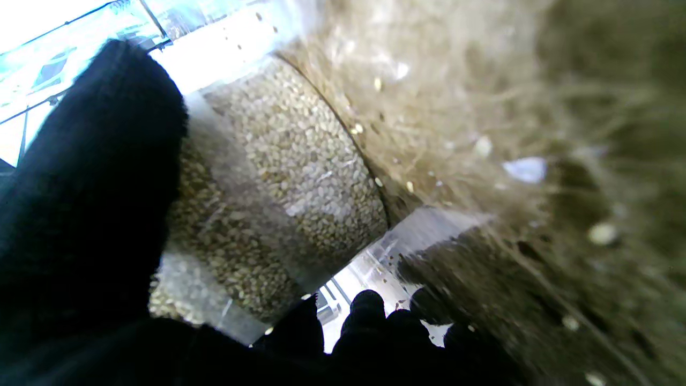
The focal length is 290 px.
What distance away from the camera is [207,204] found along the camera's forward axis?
2.86 inches

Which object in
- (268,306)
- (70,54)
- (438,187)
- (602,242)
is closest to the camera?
(602,242)

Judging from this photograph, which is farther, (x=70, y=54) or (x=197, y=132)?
(x=70, y=54)

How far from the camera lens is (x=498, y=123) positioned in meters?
0.039

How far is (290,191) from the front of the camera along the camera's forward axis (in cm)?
7.8

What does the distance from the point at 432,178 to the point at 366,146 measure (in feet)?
0.077

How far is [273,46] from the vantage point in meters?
0.087

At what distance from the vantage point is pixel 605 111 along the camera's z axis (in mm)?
28

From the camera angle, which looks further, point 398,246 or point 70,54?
point 70,54

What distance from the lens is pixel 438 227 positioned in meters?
0.071

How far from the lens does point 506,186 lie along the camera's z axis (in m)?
0.045

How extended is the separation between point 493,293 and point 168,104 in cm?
8.5

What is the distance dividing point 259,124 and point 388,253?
0.073 meters

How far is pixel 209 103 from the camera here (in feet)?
0.254

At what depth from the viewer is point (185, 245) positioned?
2.83 inches

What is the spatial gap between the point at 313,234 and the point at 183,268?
3.4cm

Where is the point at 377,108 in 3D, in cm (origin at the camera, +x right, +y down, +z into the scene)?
(0.6, -1.9, 6.1)

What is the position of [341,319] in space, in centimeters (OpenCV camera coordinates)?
(-1.1, 23.3, 55.7)

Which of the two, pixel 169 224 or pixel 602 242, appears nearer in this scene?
pixel 602 242

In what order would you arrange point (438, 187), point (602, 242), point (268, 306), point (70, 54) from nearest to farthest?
point (602, 242), point (438, 187), point (268, 306), point (70, 54)

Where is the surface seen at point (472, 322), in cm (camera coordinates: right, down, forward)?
(3.9, 3.9, 9.1)

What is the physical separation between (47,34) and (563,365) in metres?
2.764

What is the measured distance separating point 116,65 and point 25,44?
8.921ft
